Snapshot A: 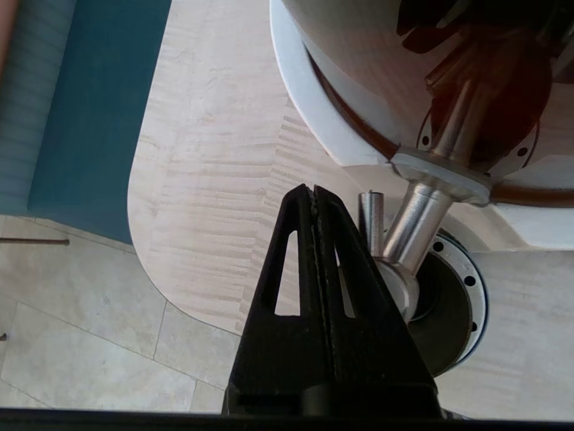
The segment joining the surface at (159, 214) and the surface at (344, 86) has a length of 38 centimeters.
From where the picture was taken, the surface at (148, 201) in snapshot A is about 47 centimeters away.
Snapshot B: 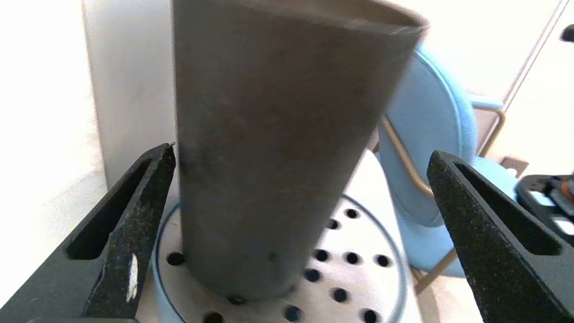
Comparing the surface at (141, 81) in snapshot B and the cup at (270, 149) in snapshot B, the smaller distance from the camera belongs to the cup at (270, 149) in snapshot B.
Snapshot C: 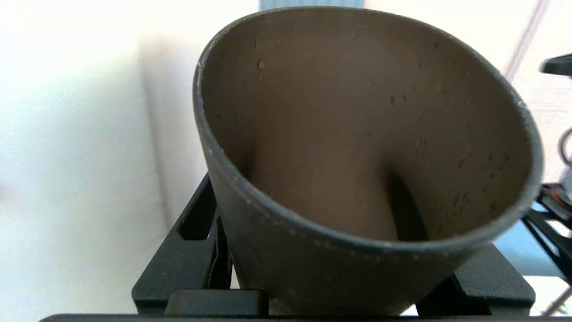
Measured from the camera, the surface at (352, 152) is 12 centimeters away.
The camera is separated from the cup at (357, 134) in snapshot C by 12 centimeters.
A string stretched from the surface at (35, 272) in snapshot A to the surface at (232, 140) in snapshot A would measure 153 centimeters.
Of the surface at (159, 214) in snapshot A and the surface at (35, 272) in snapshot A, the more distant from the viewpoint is the surface at (35, 272) in snapshot A.
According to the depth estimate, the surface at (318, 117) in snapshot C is 12 centimeters from the camera.
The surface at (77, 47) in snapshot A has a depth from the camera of 96 centimeters.
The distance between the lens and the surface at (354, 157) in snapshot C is 12 centimeters.
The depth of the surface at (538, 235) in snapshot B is 9 centimeters.
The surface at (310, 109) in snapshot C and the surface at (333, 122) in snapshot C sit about 1 centimeter from each other.
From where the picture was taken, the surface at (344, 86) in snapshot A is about 12 centimeters away.
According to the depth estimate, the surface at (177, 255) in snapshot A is 45 centimeters from the camera.
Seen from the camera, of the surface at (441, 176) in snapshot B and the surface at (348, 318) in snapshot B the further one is the surface at (348, 318) in snapshot B.
